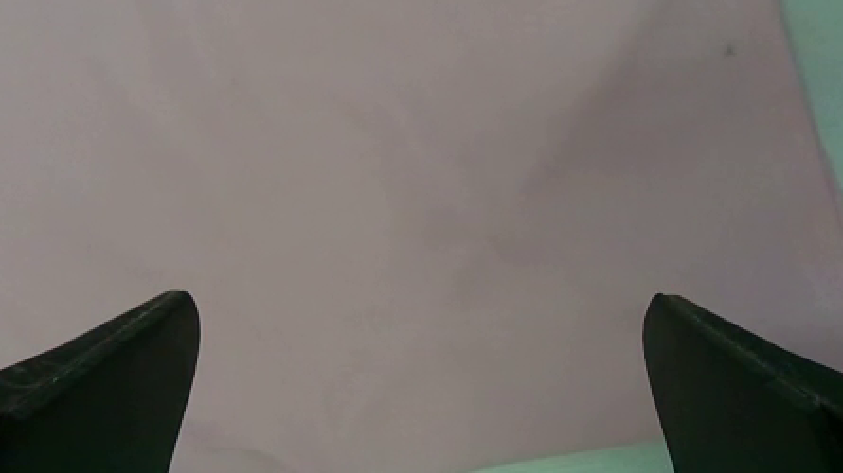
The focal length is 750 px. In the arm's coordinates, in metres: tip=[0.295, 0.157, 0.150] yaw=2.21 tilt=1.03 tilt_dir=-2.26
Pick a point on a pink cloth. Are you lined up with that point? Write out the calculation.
Pink cloth: pixel (389, 55)
Where the gripper would land if lowered vertically: (551, 296)
Gap right in the image ≈ -0.069 m
Gap up in the image ≈ 0.103 m
Image right, in the arm's axes = (cos(yaw), sin(yaw)) = (cos(2.21), sin(2.21)) = (-0.597, 0.803)
Image up, in the arm's axes = (-sin(yaw), cos(yaw)) = (-0.803, -0.597)
Move = gap right * image right + gap up * image up = -0.069 * (-0.597, 0.803) + 0.103 * (-0.803, -0.597) = (-0.042, -0.117) m
Target = tip + move = (0.295, 0.157) + (-0.042, -0.117) = (0.253, 0.040) m
Length of the move = sqrt((-0.042)^2 + (-0.117)^2) = 0.124 m
Lined up (within 0.02 m)? 0.124 >= 0.02, so no
